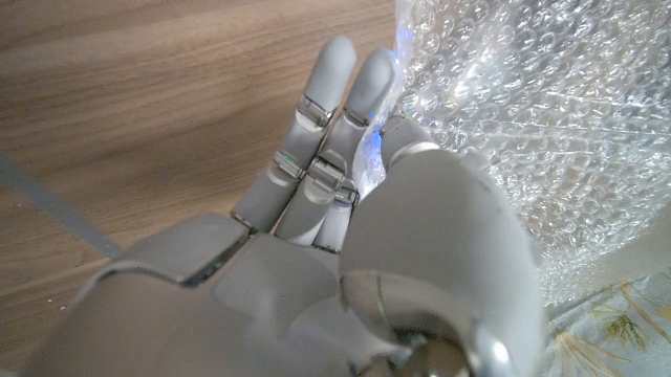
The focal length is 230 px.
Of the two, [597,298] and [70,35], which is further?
[597,298]

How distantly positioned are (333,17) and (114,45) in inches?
6.14

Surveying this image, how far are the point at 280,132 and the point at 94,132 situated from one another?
0.143 meters

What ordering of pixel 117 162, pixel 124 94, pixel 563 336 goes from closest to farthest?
pixel 124 94, pixel 117 162, pixel 563 336

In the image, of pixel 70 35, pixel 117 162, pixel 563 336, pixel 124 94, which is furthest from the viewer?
pixel 563 336

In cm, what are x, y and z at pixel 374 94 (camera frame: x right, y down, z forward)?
(1.4, -4.0, 9.8)

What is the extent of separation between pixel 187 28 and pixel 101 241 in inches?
8.64

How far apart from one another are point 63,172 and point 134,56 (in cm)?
11.5

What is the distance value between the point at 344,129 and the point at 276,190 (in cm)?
3.9

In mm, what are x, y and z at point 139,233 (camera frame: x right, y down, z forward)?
(-213, 36, 247)

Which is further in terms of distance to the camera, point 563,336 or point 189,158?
point 563,336

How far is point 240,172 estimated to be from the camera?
0.241 meters

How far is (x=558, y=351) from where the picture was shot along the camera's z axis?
0.412 meters

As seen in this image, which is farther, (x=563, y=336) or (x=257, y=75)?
(x=563, y=336)

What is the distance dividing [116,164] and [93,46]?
86 millimetres

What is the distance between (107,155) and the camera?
0.641 ft

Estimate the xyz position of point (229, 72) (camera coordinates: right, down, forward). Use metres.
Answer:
(-0.090, -0.092, 0.187)

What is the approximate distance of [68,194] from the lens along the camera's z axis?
20.4 cm

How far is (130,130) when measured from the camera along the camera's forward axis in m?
0.190

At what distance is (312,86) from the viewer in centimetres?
9.5

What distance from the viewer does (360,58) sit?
0.692 ft

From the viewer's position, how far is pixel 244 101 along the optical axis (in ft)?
0.665

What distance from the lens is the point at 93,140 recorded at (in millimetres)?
186
